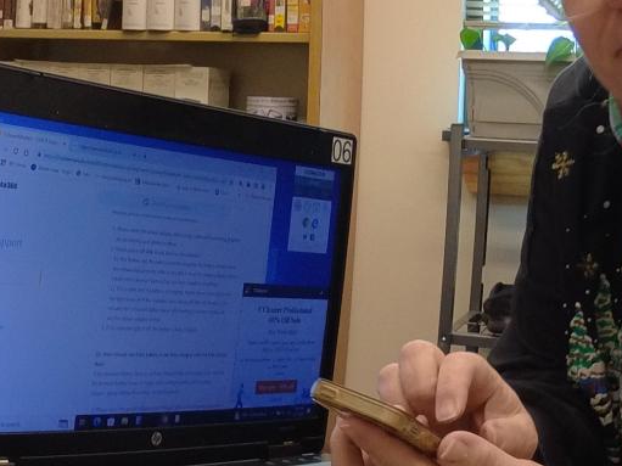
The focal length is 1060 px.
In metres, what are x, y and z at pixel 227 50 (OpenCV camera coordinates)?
(-0.26, -0.56, 3.23)

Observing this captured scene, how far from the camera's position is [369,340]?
10.6ft

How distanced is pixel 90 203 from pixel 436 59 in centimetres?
246

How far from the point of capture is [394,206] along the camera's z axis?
3.18m

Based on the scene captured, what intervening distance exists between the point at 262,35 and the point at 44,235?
2.19 meters

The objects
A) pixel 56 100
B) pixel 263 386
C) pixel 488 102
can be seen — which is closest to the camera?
pixel 56 100

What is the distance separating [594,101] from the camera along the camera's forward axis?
103 centimetres

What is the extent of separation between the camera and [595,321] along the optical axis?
0.99 metres

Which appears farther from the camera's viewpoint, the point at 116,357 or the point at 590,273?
the point at 590,273

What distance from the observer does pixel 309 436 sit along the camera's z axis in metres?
0.97

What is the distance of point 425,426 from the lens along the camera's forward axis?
2.20 ft

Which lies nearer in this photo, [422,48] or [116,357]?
[116,357]

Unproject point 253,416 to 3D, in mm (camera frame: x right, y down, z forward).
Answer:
(-51, 161, 926)

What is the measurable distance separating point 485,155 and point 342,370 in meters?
0.76

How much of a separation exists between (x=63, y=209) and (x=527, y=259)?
476 millimetres

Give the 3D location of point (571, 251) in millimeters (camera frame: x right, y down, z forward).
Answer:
(237, 17, 988)

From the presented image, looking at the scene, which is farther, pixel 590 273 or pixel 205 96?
pixel 205 96

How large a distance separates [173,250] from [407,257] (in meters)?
2.36

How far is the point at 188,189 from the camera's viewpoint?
849 mm

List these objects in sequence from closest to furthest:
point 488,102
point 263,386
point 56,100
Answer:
1. point 56,100
2. point 263,386
3. point 488,102

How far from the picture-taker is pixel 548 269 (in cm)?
100

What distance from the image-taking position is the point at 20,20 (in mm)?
3115

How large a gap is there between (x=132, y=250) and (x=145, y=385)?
11cm
